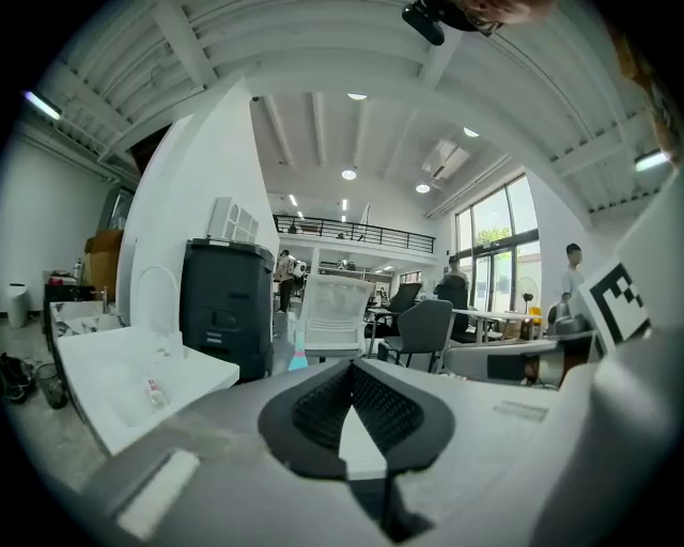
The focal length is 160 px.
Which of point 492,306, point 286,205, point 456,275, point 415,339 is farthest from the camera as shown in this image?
point 286,205

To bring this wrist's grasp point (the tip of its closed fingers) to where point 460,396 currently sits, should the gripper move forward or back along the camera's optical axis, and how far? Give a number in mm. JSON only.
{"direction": "back", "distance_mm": 63}

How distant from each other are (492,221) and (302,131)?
6449 mm

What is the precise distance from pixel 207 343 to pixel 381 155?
6188mm

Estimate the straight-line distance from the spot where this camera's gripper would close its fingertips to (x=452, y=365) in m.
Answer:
0.093

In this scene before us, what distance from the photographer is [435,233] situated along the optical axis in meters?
5.933

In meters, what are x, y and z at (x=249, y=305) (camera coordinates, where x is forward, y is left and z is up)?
(0.878, 0.580, -0.172)

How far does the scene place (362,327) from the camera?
3.694 feet

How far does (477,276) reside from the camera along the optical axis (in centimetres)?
415.9

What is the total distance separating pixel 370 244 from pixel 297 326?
5.147m

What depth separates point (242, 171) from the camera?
7.082ft

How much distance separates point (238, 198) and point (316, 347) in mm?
2667

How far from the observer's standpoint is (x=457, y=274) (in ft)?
6.171

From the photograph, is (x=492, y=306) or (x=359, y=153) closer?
(x=492, y=306)

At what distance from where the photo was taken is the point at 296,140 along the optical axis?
435.3 cm

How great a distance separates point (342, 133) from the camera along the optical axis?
4.039 metres

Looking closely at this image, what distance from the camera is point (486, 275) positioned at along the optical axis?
380.2 cm

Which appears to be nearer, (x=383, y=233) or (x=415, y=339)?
(x=415, y=339)

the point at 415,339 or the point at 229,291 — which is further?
the point at 415,339

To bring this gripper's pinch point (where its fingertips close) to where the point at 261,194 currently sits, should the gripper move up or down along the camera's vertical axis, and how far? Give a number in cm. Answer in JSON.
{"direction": "up", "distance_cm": 179.7}

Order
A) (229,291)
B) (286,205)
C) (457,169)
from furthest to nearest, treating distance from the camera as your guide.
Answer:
(286,205) → (457,169) → (229,291)

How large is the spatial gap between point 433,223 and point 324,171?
15.694ft

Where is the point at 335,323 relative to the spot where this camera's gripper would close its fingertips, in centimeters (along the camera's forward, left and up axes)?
(92.7, 8.0, -25.5)

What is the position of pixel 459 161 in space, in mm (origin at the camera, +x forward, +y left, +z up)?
(3545, -3312, 3372)

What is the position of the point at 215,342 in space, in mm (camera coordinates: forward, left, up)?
(773, 785, -397)

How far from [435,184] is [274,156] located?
594.0cm

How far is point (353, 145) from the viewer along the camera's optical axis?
447.3 cm
